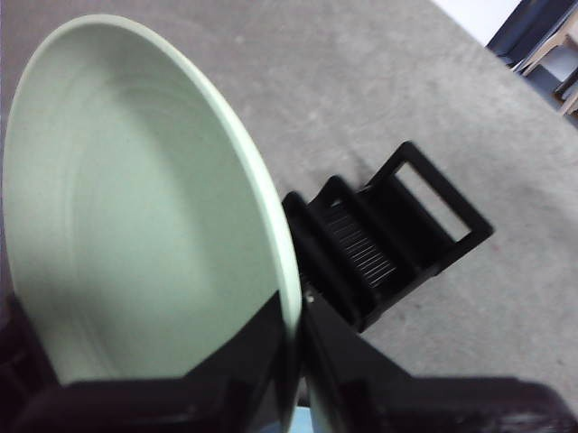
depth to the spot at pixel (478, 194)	53 centimeters
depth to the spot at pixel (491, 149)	61 centimeters
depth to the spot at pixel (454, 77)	70 centimeters
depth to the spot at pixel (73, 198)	20 centimeters
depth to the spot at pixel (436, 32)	78 centimeters
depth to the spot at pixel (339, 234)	33 centimeters
